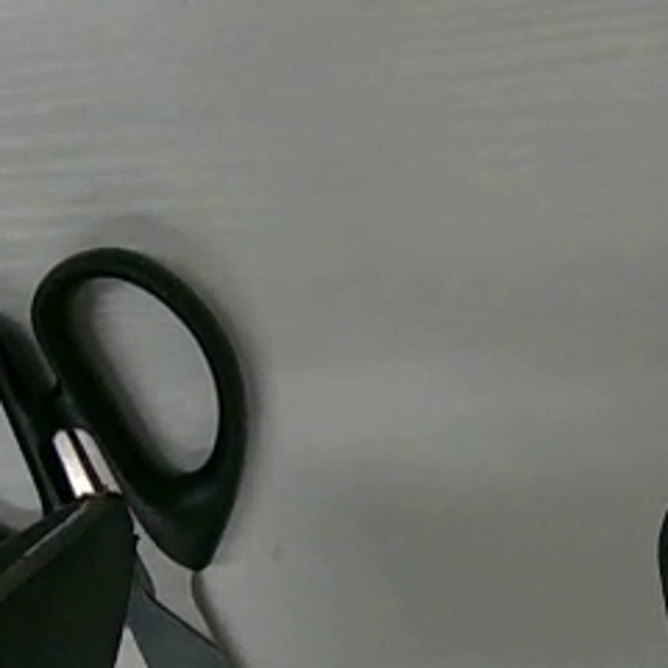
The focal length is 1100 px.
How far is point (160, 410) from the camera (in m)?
0.198
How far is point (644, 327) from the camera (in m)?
0.199
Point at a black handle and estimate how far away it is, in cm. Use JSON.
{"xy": [182, 510], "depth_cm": 19.8}
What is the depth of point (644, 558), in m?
0.211
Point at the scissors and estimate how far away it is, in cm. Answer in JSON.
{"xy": [70, 407], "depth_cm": 19.2}
